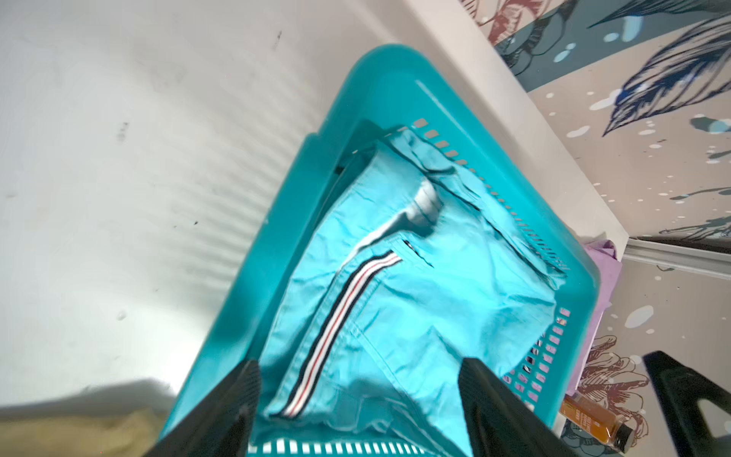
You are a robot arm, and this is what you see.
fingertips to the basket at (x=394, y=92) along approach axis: 0.098 metres.
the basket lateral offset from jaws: 0.018 metres to the right.
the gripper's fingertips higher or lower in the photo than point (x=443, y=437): Higher.
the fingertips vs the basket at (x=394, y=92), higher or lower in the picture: Lower.
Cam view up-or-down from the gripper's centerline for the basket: Up.
